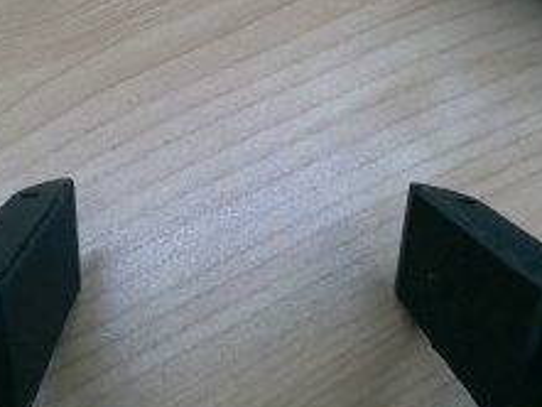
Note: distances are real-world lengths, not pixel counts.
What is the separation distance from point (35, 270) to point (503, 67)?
0.130 m

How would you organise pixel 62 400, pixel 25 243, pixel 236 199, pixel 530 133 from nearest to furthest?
pixel 25 243, pixel 62 400, pixel 236 199, pixel 530 133

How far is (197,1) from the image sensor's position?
14.6cm

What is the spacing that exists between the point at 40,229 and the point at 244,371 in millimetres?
50

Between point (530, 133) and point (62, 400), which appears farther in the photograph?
point (530, 133)

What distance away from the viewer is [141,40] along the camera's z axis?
0.448ft

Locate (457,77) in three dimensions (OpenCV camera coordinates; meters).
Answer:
(0.047, -0.033, 0.145)

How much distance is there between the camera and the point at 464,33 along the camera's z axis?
0.153 m

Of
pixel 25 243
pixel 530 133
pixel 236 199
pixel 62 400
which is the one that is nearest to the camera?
pixel 25 243

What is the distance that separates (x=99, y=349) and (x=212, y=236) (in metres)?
0.033

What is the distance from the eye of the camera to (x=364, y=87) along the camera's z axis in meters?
0.139

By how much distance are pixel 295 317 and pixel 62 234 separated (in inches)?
1.98

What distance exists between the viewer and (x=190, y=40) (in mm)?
139

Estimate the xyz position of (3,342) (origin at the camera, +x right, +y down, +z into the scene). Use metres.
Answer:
(-0.032, 0.017, 0.061)

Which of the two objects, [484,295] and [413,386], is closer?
[484,295]

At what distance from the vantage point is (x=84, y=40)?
134 mm

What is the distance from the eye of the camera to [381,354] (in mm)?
108

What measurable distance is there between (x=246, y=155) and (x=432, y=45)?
0.206 ft

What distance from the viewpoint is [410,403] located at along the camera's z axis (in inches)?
4.13

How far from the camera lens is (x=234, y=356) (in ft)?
0.339

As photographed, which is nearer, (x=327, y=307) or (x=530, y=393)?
(x=530, y=393)

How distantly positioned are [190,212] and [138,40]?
5.2 cm

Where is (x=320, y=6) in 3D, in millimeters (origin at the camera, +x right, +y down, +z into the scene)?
(13, -55, 151)
